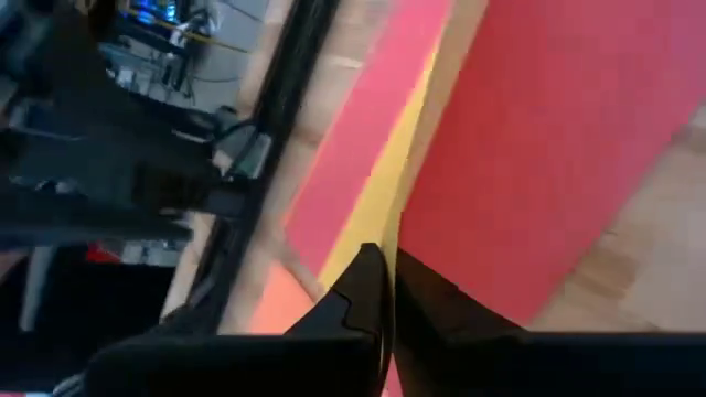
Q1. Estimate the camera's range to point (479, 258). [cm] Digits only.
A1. 21.7

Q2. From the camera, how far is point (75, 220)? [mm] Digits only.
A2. 129

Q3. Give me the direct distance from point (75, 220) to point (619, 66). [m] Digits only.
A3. 0.256

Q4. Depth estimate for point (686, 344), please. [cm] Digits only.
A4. 3.4

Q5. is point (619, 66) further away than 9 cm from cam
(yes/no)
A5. yes

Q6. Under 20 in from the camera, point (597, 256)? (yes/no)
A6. yes

